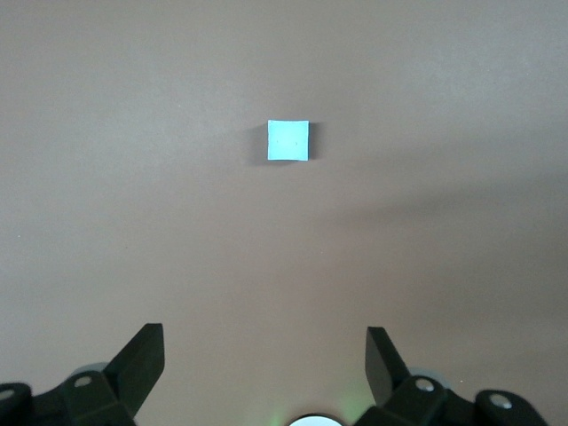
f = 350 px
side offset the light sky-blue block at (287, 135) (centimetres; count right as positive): +1
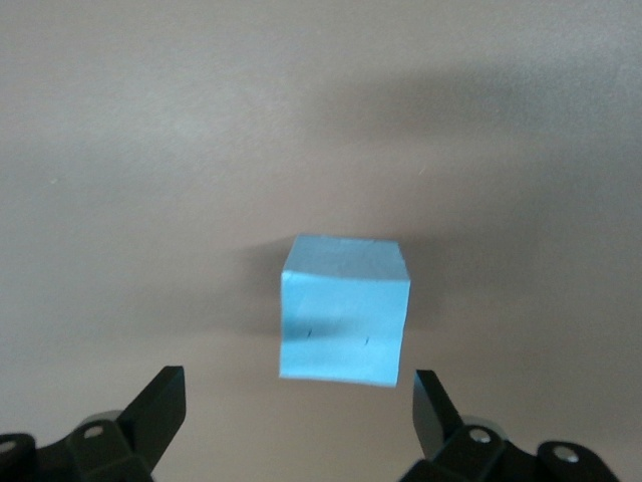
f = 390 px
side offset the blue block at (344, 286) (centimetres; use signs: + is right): +2
